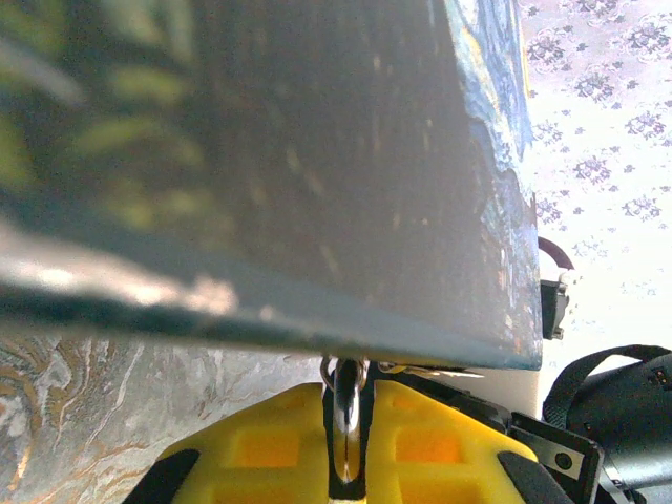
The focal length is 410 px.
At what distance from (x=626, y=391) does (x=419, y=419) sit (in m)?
0.19

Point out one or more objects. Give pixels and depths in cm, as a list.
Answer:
- key (345, 425): 7.5 cm

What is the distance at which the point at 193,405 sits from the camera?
0.14m

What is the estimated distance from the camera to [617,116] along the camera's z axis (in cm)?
58.1

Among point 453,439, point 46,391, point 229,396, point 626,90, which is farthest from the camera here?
point 626,90

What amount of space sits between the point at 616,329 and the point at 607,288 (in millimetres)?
64

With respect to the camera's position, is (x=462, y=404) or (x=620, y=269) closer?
(x=462, y=404)

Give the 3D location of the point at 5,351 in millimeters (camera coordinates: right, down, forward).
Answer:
(-67, 20, 81)

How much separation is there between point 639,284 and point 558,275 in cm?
54.0

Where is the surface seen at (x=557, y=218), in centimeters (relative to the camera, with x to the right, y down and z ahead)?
(32.4, -5.1, 61.5)

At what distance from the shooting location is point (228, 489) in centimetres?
5.7

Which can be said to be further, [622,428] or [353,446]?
[622,428]

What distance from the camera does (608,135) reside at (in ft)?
1.92

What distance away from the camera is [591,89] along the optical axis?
1.919ft

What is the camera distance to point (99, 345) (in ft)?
0.34

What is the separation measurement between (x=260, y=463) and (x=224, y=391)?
0.10 m

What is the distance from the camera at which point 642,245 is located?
0.59 meters

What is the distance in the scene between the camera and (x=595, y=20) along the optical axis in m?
0.57
